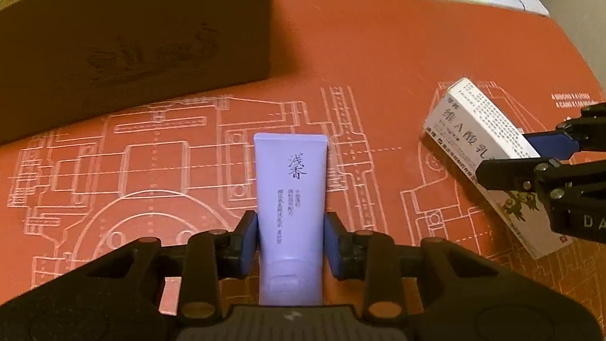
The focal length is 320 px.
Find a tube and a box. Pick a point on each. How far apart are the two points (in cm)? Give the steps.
Tube: pixel (291, 161), depth ≈ 16.9 cm
Box: pixel (467, 124), depth ≈ 17.3 cm
Difference across the image ≈ 10.8 cm
Depth difference = 17.3 − 16.9 = 0.4 cm
Straight-line distance = √(difference across the image² + depth difference²) = √(10.8² + 0.4²) = 10.8 cm
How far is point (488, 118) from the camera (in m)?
0.167
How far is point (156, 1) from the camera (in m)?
0.153
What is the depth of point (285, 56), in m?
0.256
